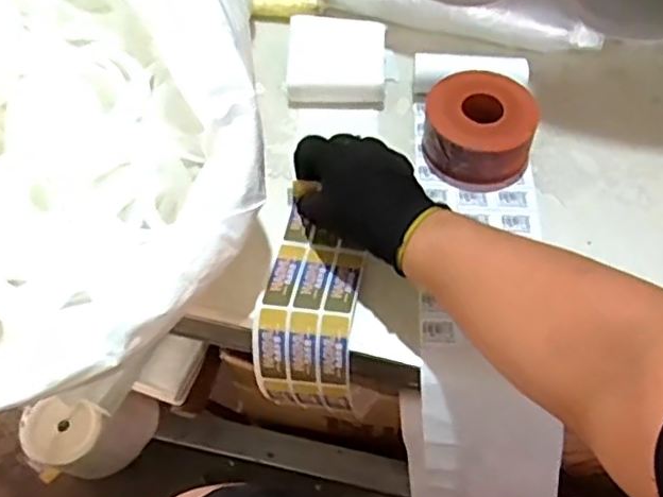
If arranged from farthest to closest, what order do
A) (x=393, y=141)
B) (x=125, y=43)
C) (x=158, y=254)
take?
(x=393, y=141), (x=125, y=43), (x=158, y=254)

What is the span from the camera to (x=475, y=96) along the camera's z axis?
58.9cm

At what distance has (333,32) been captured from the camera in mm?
667

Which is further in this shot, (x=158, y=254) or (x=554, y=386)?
(x=158, y=254)

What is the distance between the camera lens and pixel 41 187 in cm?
52.6

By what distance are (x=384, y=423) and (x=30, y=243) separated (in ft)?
1.646

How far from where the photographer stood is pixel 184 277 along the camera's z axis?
0.447m

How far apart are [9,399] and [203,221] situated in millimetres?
158

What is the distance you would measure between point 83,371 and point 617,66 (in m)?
0.571

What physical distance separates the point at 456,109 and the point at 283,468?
55.2 cm

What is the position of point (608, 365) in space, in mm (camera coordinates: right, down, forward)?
(148, 63, 334)

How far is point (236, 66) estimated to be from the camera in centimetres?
45.8

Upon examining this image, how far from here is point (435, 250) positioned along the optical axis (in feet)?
1.408

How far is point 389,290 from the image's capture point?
1.724ft

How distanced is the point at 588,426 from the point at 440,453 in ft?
0.589

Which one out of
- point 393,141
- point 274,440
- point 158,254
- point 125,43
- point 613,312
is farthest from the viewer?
point 274,440

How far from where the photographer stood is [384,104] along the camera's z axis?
2.125ft

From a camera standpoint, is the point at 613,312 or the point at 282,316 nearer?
the point at 613,312

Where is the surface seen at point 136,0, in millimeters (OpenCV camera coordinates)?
(-128, -167, 475)

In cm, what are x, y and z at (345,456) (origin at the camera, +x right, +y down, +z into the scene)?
(2.3, 28.3, 89.6)

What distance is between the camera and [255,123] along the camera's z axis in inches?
17.96

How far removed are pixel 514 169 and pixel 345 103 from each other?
0.560 feet

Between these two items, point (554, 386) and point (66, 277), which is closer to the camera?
point (554, 386)
